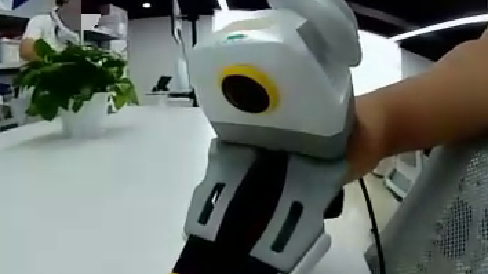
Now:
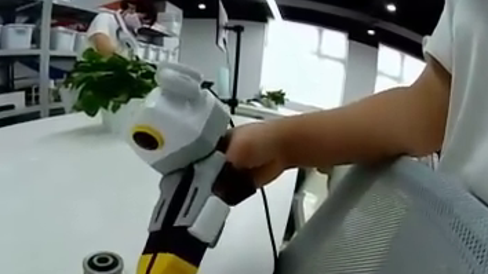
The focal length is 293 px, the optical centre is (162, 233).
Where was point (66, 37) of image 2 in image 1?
[11, 48]
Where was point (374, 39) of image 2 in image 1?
hidden
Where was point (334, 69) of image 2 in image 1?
hidden
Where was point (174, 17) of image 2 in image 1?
[119, 18]
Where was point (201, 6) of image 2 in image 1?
[146, 4]
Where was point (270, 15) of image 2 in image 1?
[217, 7]
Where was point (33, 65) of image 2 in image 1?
out of view
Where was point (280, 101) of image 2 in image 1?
hidden
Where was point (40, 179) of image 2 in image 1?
out of view
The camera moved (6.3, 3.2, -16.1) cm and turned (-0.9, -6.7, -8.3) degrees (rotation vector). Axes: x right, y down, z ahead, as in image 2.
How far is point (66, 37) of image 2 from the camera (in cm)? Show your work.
In image 1: (11, 48)
Lens distortion: too large to triangulate
Depth ≈ 222.9 cm
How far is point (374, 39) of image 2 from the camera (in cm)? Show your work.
In image 1: hidden, so can't triangulate
Depth ≈ 328.6 cm
